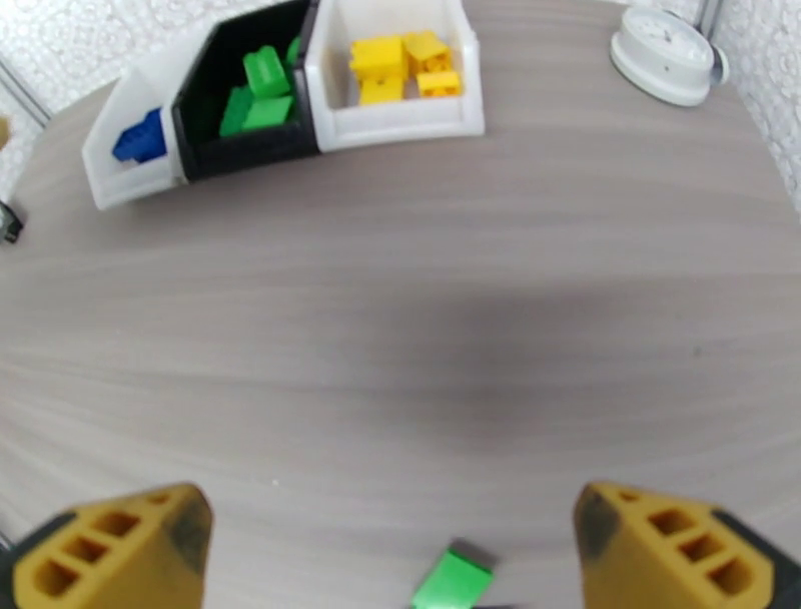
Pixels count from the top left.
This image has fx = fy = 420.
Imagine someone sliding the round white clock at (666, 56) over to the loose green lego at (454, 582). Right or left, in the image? left
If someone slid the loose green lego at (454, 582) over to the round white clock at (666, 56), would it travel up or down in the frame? up
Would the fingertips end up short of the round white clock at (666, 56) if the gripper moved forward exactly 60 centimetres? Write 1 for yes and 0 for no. 0
